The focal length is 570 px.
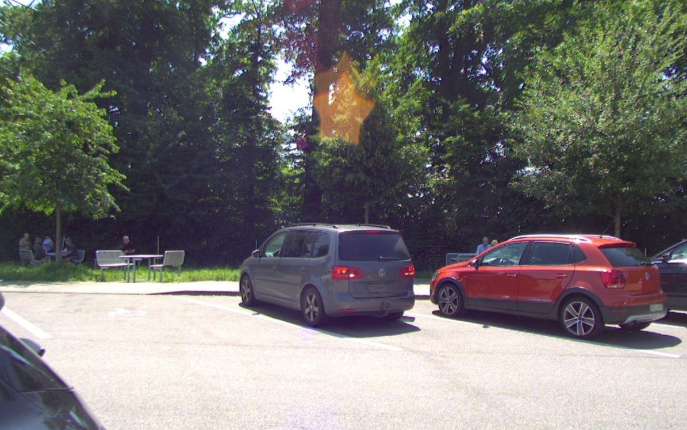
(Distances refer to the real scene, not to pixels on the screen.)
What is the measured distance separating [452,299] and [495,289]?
3.01 ft

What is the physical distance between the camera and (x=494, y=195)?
24.8 metres

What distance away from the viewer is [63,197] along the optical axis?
681 inches

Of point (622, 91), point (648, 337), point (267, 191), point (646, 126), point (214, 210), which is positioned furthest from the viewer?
point (214, 210)

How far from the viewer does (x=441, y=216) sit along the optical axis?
85.8ft

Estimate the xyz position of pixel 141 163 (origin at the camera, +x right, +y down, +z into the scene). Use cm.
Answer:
(-925, -228, 2558)

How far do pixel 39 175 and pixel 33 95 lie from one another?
2577 mm

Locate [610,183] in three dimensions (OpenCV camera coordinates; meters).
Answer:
(7.93, -0.89, 17.76)

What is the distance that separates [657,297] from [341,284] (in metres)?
4.59

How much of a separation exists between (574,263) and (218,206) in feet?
83.9

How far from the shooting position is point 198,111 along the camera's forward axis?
3020 cm

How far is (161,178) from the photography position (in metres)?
24.9

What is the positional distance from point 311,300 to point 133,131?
21.8 m

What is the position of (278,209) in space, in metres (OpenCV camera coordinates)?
(-3.63, -0.27, 31.28)

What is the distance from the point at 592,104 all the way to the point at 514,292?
10665 mm

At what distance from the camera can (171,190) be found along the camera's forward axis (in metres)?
25.9

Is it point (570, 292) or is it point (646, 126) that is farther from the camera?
point (646, 126)

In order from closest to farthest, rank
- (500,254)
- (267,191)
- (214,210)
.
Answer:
(500,254), (267,191), (214,210)

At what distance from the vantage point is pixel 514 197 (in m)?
24.1

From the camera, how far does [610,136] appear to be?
1700 centimetres

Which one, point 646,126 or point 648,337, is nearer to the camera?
point 648,337

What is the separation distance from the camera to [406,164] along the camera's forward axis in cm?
1811

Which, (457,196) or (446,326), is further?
(457,196)
